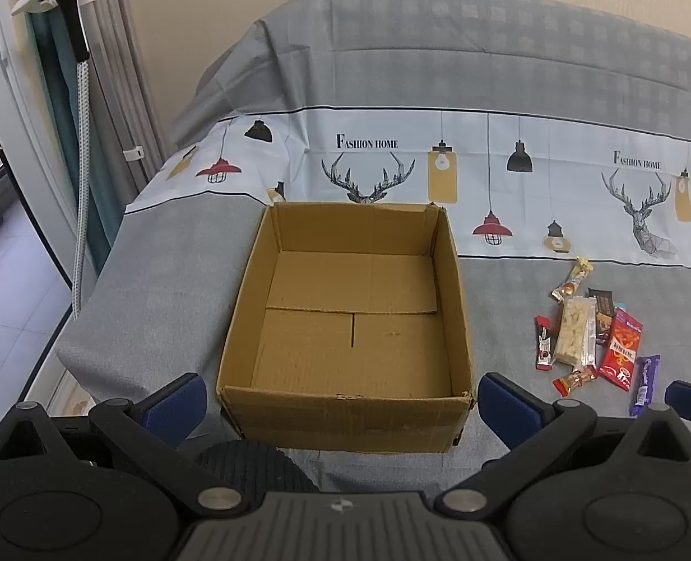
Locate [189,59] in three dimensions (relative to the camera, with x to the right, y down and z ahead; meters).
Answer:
(-0.420, -0.595, 0.951)

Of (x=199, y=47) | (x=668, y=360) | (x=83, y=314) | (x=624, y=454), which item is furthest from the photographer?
(x=199, y=47)

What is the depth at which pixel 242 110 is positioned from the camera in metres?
0.832

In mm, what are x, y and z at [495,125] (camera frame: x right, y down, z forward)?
(306, -316, 771)

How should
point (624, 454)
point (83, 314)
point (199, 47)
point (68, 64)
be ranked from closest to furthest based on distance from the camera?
1. point (624, 454)
2. point (83, 314)
3. point (68, 64)
4. point (199, 47)

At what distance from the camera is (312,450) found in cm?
50.6

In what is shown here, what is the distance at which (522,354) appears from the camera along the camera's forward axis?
587 mm

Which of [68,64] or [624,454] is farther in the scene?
[68,64]

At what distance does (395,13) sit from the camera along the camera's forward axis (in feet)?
2.334

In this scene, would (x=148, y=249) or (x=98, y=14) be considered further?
(x=98, y=14)

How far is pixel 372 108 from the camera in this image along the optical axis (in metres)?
0.788

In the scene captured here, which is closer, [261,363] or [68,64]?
[261,363]

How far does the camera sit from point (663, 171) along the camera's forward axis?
0.717m

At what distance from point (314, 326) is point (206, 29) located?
824 mm

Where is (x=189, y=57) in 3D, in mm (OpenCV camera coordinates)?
(-418, -598, 947)

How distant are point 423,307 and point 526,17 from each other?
2.082ft

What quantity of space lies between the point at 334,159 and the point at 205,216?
0.323m

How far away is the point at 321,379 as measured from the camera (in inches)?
21.65

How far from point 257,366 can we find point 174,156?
537 mm

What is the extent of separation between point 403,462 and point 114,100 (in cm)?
94.1

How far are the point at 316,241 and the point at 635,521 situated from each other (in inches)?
26.54

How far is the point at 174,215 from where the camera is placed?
595 mm

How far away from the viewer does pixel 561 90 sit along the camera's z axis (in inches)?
28.37
